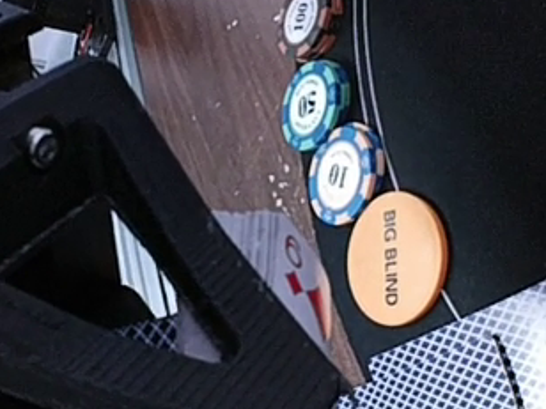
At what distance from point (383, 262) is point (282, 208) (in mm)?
82

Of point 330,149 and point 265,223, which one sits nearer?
point 265,223

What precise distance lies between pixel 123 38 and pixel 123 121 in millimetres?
494

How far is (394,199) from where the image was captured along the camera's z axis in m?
0.216

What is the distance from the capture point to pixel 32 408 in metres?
0.121

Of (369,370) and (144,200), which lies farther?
(369,370)

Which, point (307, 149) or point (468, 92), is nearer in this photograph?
point (468, 92)

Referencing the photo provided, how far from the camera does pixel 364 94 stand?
0.794 ft

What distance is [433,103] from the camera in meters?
0.209

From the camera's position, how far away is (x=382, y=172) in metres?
0.227

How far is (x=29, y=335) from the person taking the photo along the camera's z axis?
7.4cm

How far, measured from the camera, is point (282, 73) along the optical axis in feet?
0.990

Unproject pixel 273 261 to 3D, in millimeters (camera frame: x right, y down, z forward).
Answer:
(0, 10, 105)

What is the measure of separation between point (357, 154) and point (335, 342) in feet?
0.253

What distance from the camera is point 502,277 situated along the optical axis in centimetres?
17.6

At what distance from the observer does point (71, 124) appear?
99mm

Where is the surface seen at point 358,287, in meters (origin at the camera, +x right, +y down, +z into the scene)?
(0.033, 0.032, 0.227)

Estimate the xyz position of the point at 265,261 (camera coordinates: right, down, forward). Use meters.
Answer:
(-0.001, 0.010, 0.103)

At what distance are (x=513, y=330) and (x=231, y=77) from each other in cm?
23.7

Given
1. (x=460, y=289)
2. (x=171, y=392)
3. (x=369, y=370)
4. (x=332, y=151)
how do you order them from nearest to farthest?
1. (x=171, y=392)
2. (x=460, y=289)
3. (x=369, y=370)
4. (x=332, y=151)

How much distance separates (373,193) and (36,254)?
0.147m

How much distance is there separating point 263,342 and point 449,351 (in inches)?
4.68

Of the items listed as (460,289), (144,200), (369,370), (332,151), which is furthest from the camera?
(332,151)
